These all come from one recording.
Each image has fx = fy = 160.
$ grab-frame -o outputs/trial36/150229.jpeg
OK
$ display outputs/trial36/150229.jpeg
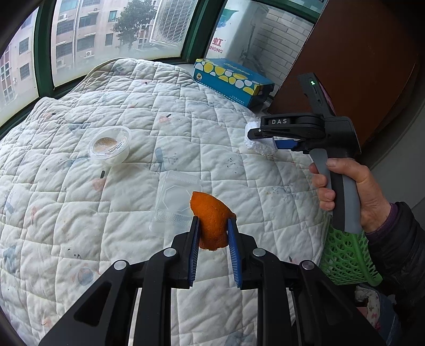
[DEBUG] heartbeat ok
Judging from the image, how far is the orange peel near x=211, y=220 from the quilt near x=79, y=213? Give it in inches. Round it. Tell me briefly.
Straight line: 7in.
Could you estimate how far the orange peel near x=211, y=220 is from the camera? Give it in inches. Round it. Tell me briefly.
Somewhere near 4in.
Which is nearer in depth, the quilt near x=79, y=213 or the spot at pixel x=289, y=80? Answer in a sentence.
I'd say the quilt near x=79, y=213.
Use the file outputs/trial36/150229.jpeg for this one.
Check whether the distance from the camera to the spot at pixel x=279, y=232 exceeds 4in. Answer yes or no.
Yes
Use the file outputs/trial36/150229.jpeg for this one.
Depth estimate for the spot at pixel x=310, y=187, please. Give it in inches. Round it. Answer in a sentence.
That's 12in.
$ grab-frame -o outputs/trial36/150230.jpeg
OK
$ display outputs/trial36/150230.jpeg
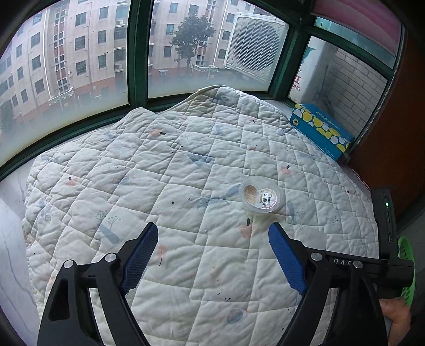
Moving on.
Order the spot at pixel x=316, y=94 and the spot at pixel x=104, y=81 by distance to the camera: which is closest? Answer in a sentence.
It's the spot at pixel x=104, y=81.
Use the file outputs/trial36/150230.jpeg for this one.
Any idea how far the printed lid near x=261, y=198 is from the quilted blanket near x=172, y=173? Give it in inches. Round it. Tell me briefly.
Just about 6in.
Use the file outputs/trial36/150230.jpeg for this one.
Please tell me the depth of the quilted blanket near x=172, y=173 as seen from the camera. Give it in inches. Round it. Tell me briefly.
Estimated at 11in.
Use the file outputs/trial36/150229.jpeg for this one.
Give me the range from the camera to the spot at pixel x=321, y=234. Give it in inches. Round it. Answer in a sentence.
It's about 10in away.
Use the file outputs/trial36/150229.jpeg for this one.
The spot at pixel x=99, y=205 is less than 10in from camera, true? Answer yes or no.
Yes
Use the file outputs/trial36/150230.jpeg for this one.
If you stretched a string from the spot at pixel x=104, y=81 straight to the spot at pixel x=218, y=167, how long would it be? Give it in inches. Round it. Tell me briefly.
About 15in apart.
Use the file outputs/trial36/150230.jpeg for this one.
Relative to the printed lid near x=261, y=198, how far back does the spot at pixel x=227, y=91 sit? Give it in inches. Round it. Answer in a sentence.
It's 8in farther away.
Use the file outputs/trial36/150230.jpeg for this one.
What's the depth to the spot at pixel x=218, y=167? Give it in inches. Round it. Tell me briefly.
Somewhere near 12in.
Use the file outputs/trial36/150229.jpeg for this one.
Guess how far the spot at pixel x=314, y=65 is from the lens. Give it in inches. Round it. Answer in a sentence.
The spot at pixel x=314, y=65 sits about 12in away.
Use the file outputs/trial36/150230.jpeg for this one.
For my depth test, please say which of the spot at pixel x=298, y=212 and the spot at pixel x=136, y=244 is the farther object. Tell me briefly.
the spot at pixel x=298, y=212
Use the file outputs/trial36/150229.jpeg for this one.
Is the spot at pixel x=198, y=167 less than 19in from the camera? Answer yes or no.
Yes
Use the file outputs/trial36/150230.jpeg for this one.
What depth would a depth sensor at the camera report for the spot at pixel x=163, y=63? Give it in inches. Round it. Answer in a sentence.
That's 14in.
